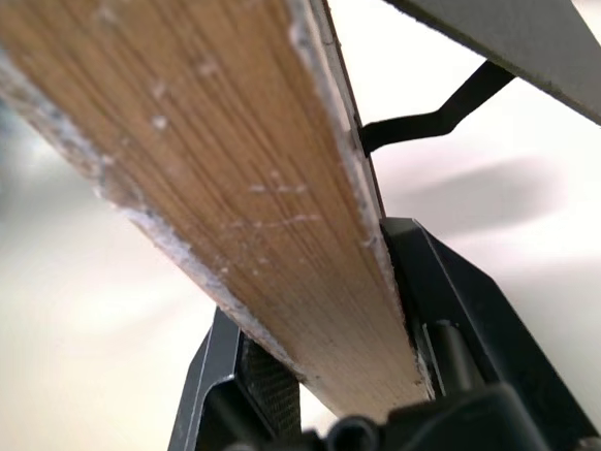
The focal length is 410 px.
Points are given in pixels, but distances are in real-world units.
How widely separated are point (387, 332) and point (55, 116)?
0.058 m

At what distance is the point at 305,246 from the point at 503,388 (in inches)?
1.41

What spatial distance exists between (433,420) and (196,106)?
2.07 inches

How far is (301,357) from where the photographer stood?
0.071m

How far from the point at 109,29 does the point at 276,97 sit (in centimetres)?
1.9

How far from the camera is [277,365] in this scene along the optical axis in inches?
2.98

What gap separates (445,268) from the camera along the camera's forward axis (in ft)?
0.232

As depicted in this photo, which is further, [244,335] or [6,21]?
[244,335]

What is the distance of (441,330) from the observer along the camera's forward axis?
6.3 cm

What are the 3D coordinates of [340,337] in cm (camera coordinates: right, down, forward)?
(0.7, 1.9, 6.8)

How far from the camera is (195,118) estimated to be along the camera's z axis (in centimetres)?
5.0

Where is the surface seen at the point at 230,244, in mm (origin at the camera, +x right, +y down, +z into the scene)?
(-10, 3, 60)

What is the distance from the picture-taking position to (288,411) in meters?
0.076

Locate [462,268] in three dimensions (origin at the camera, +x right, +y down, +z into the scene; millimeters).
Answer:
(28, 8, 71)

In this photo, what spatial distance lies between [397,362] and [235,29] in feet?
0.205

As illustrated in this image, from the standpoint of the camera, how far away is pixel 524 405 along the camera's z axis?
6.1cm

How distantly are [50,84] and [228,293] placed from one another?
35 mm

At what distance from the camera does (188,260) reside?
61 millimetres

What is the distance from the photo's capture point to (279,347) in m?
0.068
